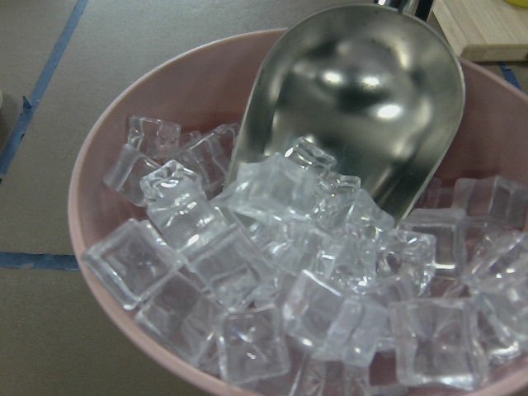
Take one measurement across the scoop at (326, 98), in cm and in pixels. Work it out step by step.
Actual size ≈ 10.7 cm
Edge pixels: (255, 82), (457, 128)
Size in pixels = √((457 − 255)² + (128 − 82)²) = 207 px
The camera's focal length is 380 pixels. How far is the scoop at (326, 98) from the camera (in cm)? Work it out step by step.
Depth = focal length × actual size / size in pixels = 380 × 10.7 / 207 = 19.6 cm
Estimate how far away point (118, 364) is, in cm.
20.5
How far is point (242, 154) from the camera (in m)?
0.20
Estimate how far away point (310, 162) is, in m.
0.20
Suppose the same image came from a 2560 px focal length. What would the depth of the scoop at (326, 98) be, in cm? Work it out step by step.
Depth = focal length × actual size / size in pixels = 2560 × 10.7 / 207 = 132.3 cm
